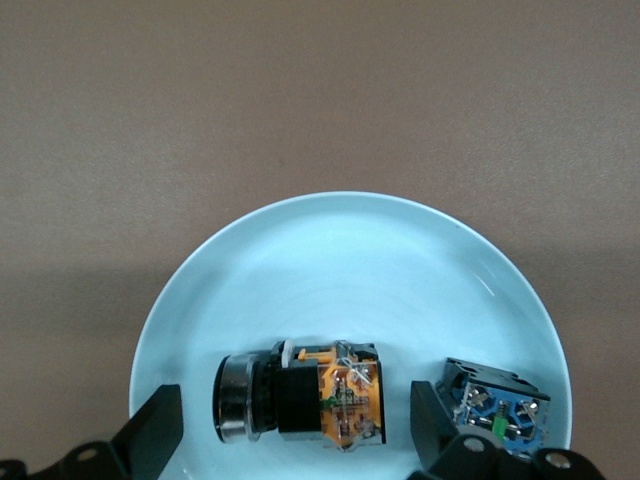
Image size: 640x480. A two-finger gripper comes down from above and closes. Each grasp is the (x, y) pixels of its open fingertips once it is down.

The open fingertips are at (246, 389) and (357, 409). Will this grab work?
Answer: No

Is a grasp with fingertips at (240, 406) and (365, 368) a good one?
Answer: No

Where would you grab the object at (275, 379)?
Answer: [[302, 322], [302, 452]]

